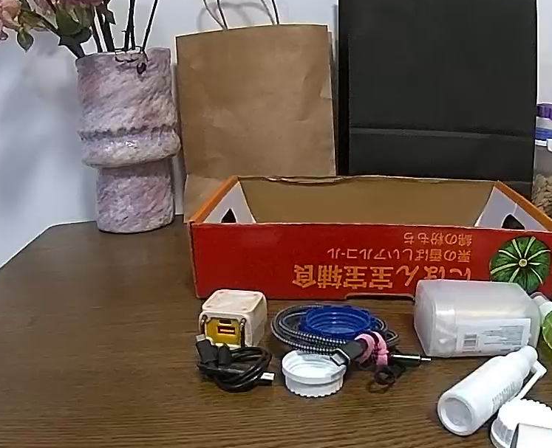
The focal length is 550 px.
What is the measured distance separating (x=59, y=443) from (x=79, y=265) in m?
0.343

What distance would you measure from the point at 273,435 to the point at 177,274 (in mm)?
292

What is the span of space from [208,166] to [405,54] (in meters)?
0.302

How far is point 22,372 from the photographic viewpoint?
376 millimetres

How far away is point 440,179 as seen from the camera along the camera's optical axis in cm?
66.5

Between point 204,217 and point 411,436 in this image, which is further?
point 204,217

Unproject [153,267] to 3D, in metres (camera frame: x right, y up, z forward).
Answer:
(-0.132, -0.045, 0.586)

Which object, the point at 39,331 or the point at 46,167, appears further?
the point at 46,167

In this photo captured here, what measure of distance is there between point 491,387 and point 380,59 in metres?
0.486

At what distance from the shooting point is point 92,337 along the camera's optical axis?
0.428 m

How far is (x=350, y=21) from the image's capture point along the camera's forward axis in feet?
2.166

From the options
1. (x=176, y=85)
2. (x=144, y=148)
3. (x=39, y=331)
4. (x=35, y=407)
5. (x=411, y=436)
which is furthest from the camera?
(x=176, y=85)

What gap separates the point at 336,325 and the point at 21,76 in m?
0.653

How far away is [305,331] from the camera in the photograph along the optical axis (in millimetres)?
387

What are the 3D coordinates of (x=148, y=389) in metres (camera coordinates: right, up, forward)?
(-0.087, -0.108, 0.350)

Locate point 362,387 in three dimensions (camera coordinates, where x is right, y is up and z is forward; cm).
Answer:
(5.6, -10.5, 34.2)

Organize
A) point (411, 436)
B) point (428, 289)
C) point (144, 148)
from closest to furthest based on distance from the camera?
1. point (411, 436)
2. point (428, 289)
3. point (144, 148)

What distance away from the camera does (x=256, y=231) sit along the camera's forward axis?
466 millimetres

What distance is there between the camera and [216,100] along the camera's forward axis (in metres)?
0.735

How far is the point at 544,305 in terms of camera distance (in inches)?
15.80

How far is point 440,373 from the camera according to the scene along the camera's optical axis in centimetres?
35.2

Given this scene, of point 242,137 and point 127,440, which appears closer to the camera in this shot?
point 127,440

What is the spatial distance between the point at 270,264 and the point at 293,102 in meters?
0.319
